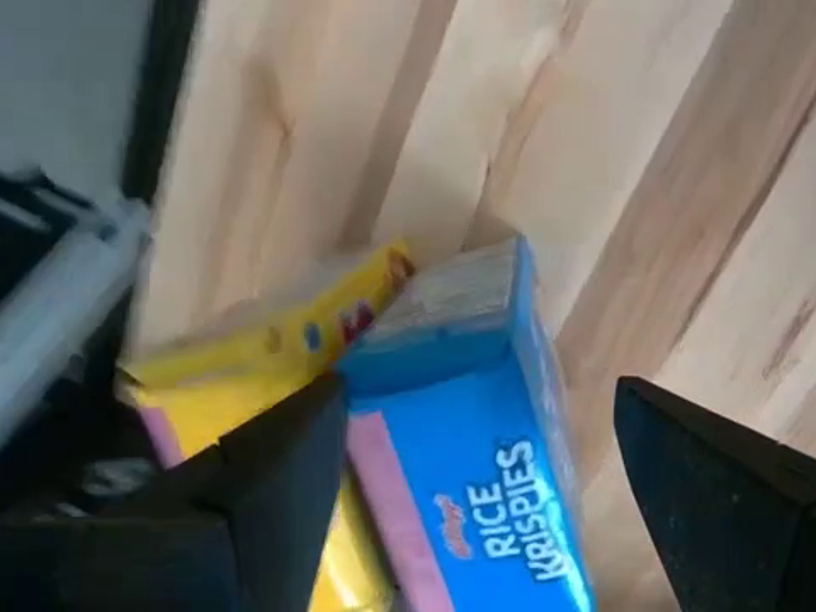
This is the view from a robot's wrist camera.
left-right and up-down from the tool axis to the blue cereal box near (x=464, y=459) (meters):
0.00 to the left, then 0.02 down
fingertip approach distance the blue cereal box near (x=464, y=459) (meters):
0.01
